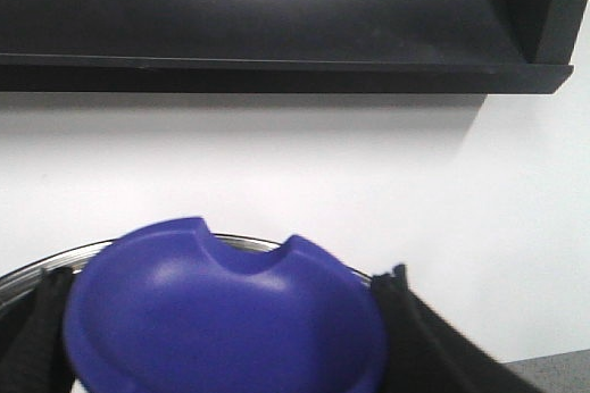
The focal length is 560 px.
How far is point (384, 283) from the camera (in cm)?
12.2
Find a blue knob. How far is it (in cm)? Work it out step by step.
Pixel: (209, 343)
Edges: (64, 332), (383, 332)
Span in pixels = 383 - 64 = 319 px
True span ~ 5.9 cm
Depth = focal length * true span / span in pixels = 560 * 5.9 / 319 = 10.4 cm
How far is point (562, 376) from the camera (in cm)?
58.0
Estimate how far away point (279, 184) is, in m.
0.454
